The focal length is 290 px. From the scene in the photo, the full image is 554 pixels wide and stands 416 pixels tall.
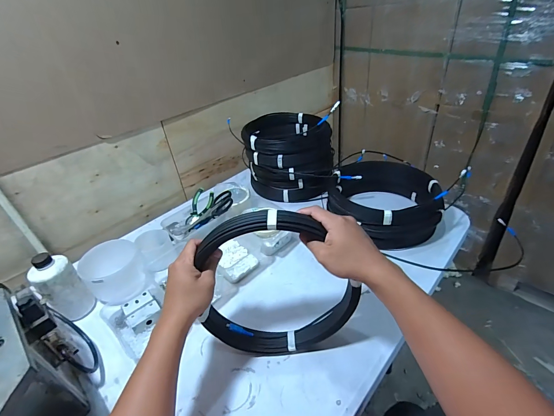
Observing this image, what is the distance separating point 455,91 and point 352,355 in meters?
1.113

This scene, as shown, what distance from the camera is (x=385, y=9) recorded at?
1178mm

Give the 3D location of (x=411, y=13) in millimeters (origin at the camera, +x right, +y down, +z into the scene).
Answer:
(524, -752, 1115)

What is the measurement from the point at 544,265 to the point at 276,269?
1208mm

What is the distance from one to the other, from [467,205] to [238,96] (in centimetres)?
112.3

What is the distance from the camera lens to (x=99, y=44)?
75.2 cm

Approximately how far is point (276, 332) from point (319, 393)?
0.402ft

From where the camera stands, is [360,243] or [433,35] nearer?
[360,243]

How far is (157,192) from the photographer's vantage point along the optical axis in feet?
3.355

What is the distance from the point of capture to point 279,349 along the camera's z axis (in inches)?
20.26

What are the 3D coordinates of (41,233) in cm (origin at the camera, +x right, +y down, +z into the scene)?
(-65.1, 7.0, 79.4)

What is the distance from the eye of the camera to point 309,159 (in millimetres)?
837

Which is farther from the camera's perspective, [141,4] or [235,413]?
[141,4]

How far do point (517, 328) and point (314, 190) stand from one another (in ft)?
3.505

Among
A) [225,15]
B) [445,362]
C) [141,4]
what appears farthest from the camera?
[225,15]

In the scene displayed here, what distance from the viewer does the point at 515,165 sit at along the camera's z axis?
1.105m

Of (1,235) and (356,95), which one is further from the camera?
(356,95)

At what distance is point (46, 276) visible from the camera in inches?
22.22

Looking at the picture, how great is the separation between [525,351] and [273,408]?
121.3 cm

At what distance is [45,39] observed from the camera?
0.689 meters

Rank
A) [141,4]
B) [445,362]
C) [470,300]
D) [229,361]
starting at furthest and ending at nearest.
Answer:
[470,300] → [141,4] → [229,361] → [445,362]

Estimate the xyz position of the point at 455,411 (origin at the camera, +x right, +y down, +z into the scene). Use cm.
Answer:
(19.5, 22.2, 31.4)

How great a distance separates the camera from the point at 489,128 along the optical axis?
1.131m
